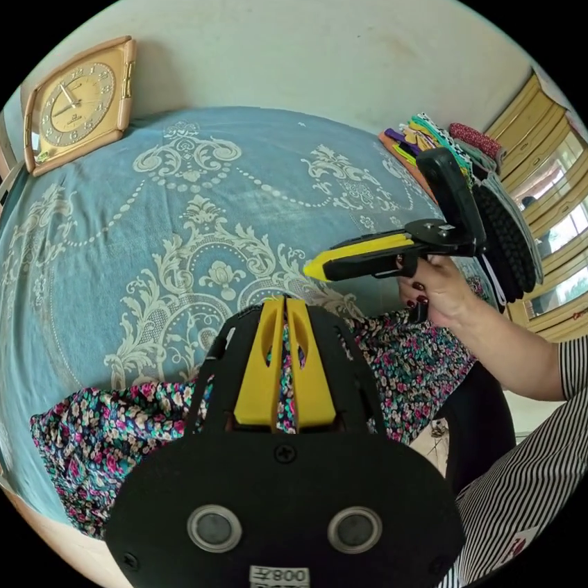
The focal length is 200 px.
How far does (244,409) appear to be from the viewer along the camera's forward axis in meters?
0.061

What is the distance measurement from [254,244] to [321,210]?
6.47 inches

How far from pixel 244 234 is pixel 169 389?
24.0 cm

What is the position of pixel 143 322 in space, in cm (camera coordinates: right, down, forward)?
(-19.2, 3.4, 20.3)

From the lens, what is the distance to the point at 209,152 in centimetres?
34.9

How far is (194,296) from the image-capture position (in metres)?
0.237

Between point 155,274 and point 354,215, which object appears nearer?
point 155,274

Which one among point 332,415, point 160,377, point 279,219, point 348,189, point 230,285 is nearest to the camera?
point 332,415

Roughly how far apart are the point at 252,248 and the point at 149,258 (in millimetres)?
156

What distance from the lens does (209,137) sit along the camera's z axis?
36.9 cm

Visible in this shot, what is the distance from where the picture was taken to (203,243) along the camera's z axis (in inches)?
10.62

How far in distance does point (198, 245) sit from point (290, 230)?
15.1cm

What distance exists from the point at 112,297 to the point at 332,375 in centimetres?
29.3

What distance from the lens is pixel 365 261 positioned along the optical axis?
159 mm

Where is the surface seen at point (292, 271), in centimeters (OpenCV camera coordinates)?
(-0.2, -3.3, 29.5)

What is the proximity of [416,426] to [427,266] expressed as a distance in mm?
261

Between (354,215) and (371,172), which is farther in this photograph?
(371,172)

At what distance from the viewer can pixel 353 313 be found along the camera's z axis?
0.301 m

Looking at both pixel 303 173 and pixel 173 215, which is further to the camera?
pixel 303 173

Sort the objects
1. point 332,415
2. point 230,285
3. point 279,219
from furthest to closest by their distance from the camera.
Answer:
point 279,219
point 230,285
point 332,415

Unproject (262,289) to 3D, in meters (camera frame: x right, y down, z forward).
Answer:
(-0.044, -0.006, 0.270)

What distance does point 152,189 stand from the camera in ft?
0.907

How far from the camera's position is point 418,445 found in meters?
0.792
